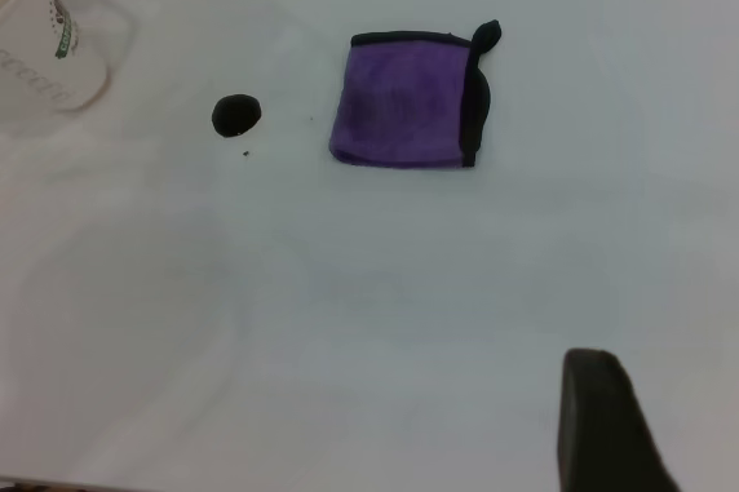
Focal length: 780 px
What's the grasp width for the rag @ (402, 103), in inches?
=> 4.5
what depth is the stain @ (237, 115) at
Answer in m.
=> 0.611
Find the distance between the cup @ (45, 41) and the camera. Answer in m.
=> 0.561
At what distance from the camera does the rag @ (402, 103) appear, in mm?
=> 596
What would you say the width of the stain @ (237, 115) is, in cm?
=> 3.8
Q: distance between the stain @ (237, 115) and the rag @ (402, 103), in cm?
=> 13.0
